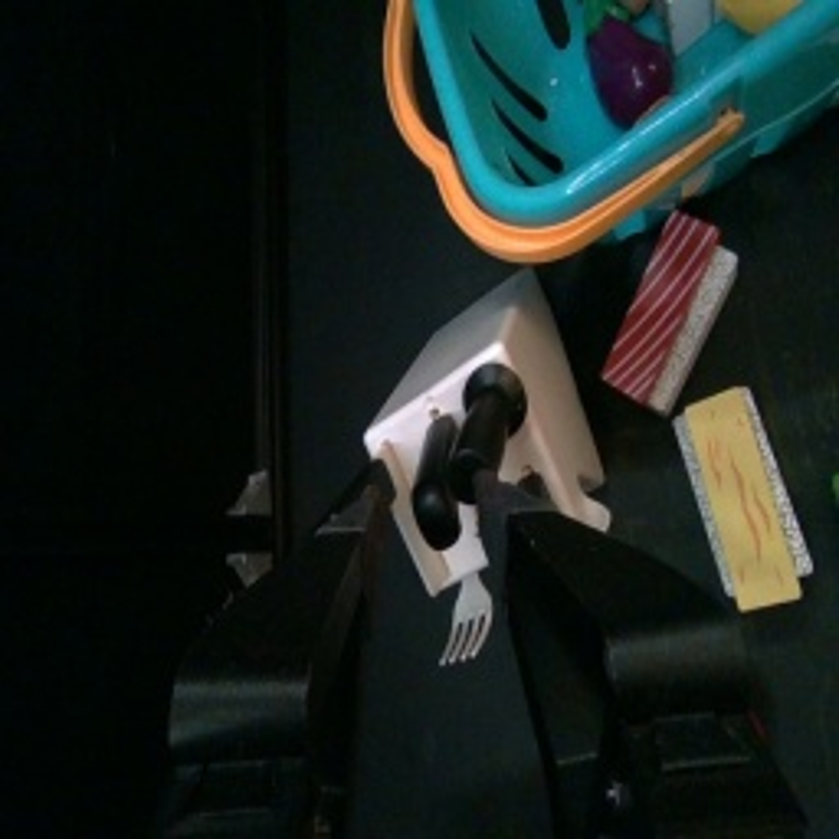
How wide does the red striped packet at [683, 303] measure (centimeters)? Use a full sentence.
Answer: For the red striped packet at [683, 303], the width is 3.9 centimeters.
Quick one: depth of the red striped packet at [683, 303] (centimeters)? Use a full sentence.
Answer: The distance between the lens and the red striped packet at [683, 303] is 26.0 centimeters.
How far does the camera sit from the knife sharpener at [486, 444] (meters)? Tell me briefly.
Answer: The knife sharpener at [486, 444] sits 0.162 meters from the camera.
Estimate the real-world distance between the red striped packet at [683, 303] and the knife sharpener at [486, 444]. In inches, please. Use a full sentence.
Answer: distance from the red striped packet at [683, 303] to the knife sharpener at [486, 444] is roughly 6.3 inches
